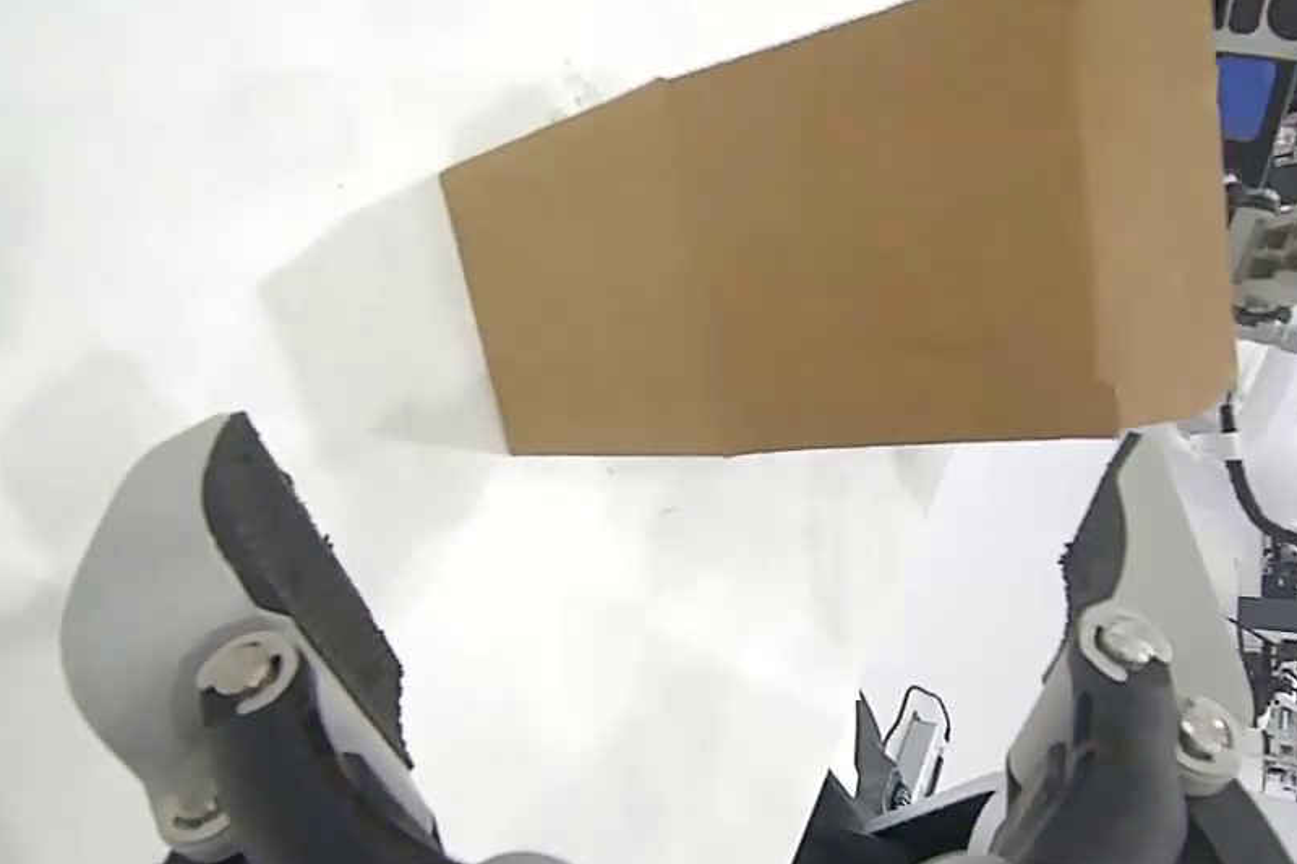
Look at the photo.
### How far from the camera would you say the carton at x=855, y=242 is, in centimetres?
14.1 cm

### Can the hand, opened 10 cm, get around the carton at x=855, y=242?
yes

